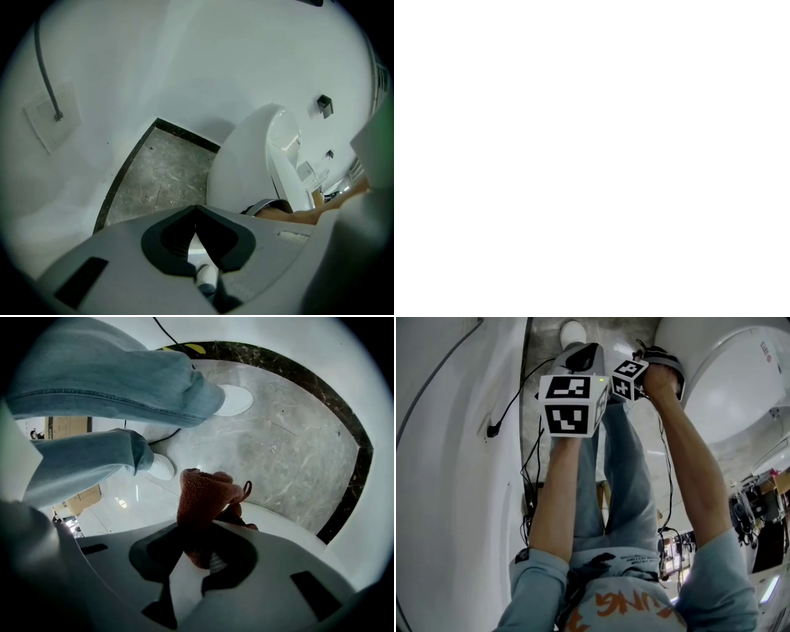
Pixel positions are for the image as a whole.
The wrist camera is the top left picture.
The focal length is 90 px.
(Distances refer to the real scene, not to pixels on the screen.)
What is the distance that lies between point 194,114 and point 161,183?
51.7 cm

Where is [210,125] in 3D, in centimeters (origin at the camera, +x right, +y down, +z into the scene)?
(10.6, -25.7, 70.3)

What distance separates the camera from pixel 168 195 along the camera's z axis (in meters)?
0.466

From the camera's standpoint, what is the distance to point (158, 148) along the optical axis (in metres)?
0.616

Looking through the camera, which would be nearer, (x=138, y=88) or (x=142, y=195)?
(x=138, y=88)

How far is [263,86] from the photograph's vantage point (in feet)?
1.447

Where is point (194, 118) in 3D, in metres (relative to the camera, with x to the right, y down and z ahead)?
(-0.019, -0.302, 0.666)

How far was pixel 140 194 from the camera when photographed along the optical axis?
0.400m

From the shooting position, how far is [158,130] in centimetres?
72.0

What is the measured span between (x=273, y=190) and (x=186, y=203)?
1.389 feet

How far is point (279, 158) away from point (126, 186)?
66.5 centimetres

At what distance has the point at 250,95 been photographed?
506 mm

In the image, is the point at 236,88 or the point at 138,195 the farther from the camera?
the point at 236,88

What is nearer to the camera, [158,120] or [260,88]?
[260,88]

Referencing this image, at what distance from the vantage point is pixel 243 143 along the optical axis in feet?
1.217

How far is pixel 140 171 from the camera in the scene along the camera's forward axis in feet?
1.521

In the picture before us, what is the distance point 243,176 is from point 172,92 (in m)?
0.644
